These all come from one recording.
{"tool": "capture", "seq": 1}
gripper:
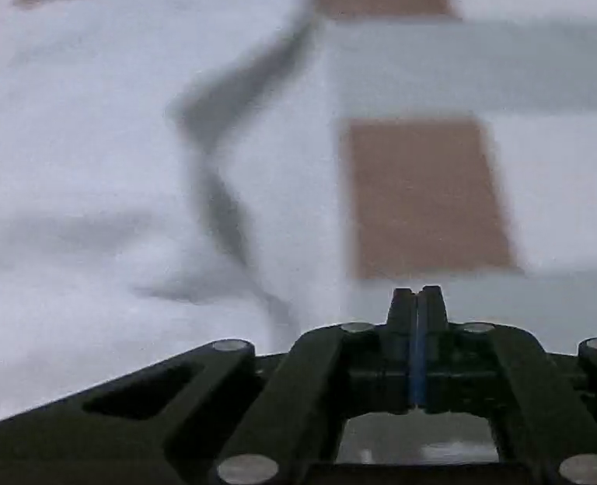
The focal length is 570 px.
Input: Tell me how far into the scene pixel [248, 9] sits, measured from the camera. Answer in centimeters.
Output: 26.4
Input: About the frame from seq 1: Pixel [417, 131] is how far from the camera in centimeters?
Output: 21.8
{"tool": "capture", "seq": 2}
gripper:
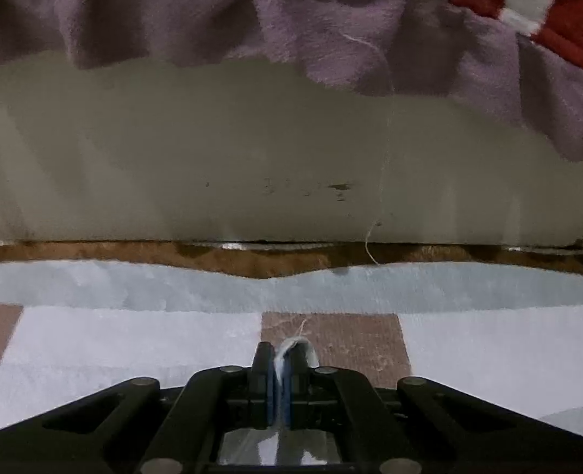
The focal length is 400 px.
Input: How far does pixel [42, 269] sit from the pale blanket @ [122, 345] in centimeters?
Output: 8.6
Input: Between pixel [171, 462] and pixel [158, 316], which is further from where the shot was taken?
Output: pixel [158, 316]
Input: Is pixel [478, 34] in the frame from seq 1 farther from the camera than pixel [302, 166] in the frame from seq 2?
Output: yes
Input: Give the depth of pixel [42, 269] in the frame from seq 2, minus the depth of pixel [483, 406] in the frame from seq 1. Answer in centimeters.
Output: 11.8
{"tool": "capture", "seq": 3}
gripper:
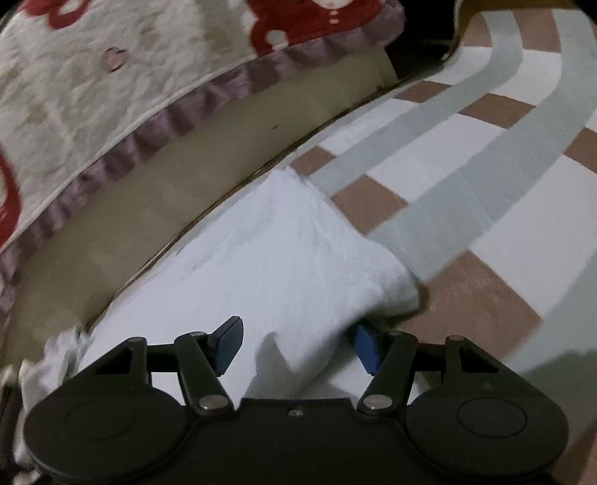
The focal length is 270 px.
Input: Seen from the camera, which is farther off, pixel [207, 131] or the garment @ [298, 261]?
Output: pixel [207, 131]
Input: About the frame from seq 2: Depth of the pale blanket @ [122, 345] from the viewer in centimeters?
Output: 17.6
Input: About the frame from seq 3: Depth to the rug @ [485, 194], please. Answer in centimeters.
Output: 16.1
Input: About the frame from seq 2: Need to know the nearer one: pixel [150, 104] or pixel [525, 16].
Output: pixel [525, 16]
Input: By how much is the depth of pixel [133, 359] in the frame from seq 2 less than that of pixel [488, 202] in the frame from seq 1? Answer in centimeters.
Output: 2.9
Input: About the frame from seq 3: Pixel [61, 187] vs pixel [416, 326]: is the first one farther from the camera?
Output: yes
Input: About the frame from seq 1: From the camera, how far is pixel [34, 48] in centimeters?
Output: 26.9
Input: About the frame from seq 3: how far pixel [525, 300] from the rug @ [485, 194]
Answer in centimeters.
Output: 8.7
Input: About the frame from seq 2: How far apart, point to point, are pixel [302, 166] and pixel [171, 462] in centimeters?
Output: 16.1
